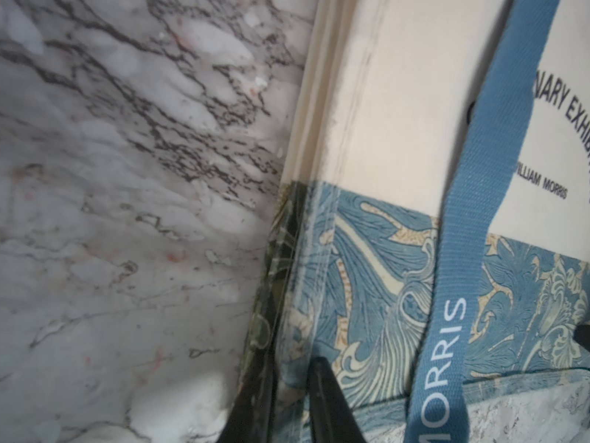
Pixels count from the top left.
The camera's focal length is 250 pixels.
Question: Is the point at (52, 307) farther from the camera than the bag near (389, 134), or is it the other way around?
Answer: bag near (389, 134)

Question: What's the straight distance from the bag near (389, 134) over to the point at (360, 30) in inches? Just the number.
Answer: 1.4

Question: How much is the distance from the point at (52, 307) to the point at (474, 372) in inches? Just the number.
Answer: 8.2

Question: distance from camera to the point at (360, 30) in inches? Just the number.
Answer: 3.5

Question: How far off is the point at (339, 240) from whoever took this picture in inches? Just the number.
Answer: 3.8

